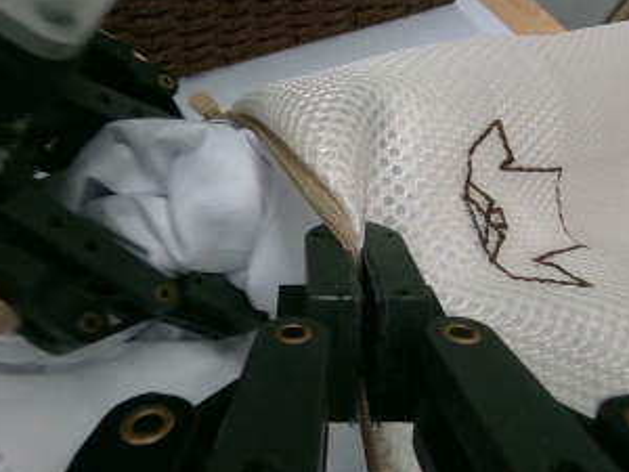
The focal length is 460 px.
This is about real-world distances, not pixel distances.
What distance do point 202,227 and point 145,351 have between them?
6.9 centimetres

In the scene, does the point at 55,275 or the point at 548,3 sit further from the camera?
the point at 548,3

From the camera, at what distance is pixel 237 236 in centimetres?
12.5

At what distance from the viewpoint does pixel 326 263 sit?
87mm

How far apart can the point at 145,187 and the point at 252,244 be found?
0.037 meters

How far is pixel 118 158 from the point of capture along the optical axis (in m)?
0.132

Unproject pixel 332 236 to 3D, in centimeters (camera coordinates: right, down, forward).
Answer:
(0.4, 0.0, 9.8)

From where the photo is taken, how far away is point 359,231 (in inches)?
3.81

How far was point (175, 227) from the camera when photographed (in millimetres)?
129

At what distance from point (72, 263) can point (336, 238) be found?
6.5 centimetres

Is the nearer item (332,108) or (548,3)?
(332,108)

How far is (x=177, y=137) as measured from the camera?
0.120 m

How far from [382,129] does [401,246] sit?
0.255ft

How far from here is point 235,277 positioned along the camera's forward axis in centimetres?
13.6

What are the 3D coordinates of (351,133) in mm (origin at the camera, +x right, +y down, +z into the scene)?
(9, -26, 116)

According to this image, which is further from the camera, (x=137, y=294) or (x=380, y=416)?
(x=137, y=294)

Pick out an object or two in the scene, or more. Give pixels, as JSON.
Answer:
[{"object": "mesh bag", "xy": [546, 189]}]

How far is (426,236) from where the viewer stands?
0.556ft
